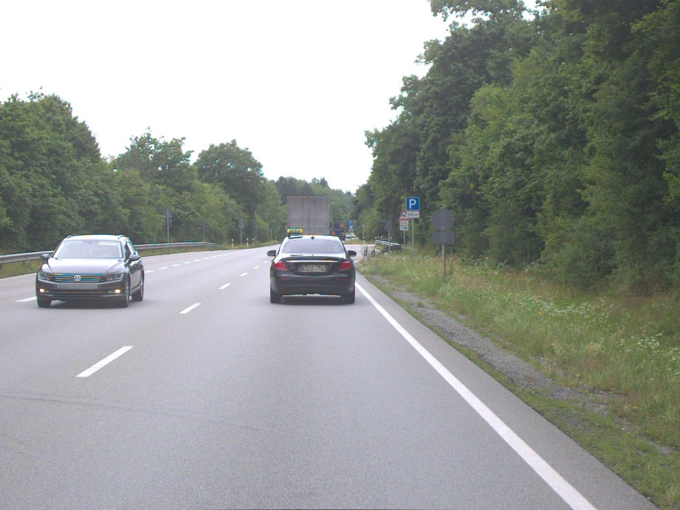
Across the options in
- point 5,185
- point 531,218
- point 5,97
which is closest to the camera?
point 531,218

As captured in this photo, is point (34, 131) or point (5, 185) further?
point (34, 131)

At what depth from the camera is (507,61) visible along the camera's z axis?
77.4 meters

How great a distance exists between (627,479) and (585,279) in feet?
99.6

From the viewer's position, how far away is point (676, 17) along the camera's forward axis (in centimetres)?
2069

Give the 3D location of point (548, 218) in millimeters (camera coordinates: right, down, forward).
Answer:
(7763, -1363, 54438)

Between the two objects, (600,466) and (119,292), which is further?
(119,292)

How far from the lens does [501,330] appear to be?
76.7ft

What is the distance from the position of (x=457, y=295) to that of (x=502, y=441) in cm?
2308

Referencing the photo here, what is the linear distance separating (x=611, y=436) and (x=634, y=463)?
133 cm

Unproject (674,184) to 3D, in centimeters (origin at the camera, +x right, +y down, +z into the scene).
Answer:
(683, -142, 2986)

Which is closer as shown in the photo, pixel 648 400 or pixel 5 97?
pixel 648 400

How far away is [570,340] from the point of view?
2047cm

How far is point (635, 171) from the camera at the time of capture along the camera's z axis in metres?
33.8

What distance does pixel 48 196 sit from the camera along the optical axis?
76467 mm

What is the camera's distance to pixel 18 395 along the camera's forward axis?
13.4 m

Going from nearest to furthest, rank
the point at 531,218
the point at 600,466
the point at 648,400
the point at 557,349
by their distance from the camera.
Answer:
1. the point at 600,466
2. the point at 648,400
3. the point at 557,349
4. the point at 531,218

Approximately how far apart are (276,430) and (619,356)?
7096mm

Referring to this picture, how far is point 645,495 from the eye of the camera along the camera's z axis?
27.9 feet

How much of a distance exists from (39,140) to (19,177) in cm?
751

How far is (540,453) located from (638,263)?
2397cm

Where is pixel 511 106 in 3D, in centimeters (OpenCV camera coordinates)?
(702, -602, 5967)

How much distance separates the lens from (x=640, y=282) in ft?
102
